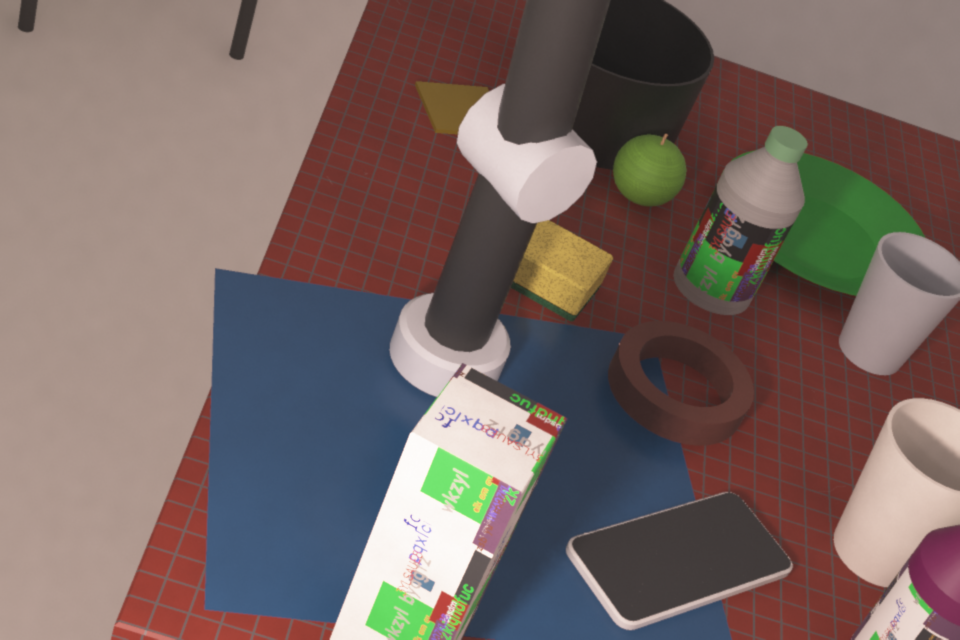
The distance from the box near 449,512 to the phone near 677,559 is 290 mm.
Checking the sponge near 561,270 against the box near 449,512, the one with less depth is the box.
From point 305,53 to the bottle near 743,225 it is 1942 mm.
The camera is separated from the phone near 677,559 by 1095 mm.
